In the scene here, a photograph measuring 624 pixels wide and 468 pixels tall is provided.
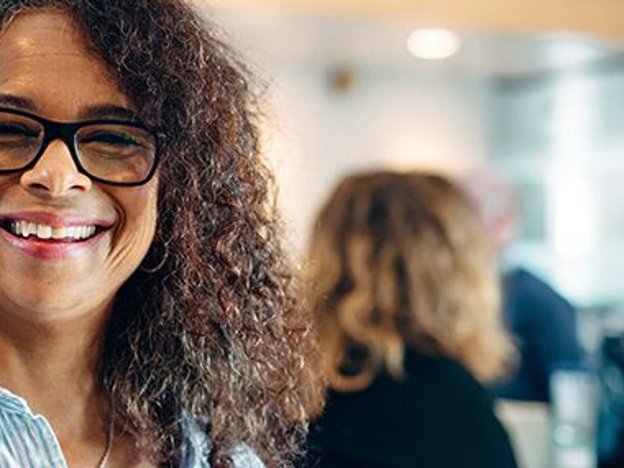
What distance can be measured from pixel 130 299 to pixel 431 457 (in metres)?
0.71

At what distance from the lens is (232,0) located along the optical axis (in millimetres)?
4216

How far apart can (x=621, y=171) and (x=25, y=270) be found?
583cm

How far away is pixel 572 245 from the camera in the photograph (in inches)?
267

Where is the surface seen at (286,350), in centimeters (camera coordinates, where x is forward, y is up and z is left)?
(138, -13, 3)

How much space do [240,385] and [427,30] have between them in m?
3.87

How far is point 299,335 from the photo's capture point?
1425 millimetres

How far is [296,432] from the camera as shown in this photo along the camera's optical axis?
4.71 feet

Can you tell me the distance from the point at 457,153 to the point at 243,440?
5.58 m

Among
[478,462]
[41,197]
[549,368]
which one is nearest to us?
[41,197]

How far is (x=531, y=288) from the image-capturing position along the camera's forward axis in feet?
13.6

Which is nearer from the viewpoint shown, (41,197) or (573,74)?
(41,197)

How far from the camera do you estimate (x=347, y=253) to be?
2079 mm

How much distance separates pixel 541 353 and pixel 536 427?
4.47 ft

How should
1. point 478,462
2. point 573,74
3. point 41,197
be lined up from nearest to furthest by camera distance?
point 41,197 < point 478,462 < point 573,74

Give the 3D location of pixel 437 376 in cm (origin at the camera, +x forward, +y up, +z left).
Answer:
(192, -21, -19)

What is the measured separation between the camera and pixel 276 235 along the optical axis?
1.39 metres

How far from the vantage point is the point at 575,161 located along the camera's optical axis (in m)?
6.86

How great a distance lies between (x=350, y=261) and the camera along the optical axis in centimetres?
207

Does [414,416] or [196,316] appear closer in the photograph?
[196,316]

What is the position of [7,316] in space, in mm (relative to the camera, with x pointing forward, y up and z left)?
(1130, -72, 269)

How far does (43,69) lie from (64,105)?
4 cm

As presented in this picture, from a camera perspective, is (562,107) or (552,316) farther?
(562,107)
